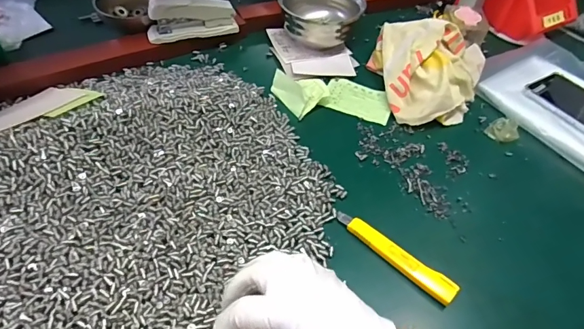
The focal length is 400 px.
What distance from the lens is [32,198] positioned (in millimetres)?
385

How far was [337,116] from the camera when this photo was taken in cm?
52.4

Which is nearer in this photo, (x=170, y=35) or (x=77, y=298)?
(x=77, y=298)

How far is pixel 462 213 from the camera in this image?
1.403ft

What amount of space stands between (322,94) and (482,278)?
10.90 inches

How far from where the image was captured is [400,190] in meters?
0.45

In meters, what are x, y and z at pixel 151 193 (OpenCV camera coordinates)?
(-0.142, 0.029, 0.408)

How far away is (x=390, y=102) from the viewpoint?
526 mm

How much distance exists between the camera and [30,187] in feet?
1.28

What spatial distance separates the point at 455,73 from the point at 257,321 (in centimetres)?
40.4

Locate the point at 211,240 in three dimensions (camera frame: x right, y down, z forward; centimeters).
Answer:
(-7.6, 7.3, 38.3)

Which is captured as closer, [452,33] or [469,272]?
[469,272]

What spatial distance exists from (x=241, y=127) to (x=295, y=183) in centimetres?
10.0

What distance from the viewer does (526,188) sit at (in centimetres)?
46.4

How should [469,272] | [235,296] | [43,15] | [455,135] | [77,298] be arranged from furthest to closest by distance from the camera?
[43,15]
[455,135]
[469,272]
[77,298]
[235,296]

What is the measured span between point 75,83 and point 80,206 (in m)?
0.21

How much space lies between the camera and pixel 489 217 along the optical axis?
427 millimetres

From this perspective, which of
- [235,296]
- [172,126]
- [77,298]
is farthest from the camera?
[172,126]

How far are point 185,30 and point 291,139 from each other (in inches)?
9.24

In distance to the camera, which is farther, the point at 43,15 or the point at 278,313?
the point at 43,15

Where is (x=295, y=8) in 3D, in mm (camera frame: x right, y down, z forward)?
(5, -232, 602)

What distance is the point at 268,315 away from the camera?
0.846ft

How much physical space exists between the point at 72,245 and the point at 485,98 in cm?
52.8
